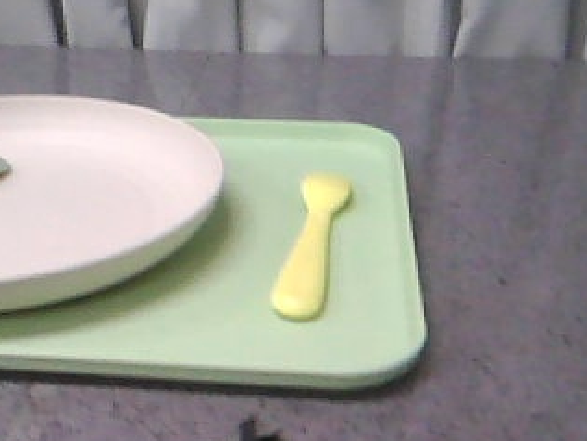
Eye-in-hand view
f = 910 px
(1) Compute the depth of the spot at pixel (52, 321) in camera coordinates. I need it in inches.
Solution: 14.8
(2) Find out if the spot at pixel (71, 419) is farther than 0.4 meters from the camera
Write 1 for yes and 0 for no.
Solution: 0
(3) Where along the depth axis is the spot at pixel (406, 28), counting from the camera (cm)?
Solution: 75.1
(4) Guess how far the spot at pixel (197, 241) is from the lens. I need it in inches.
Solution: 17.5
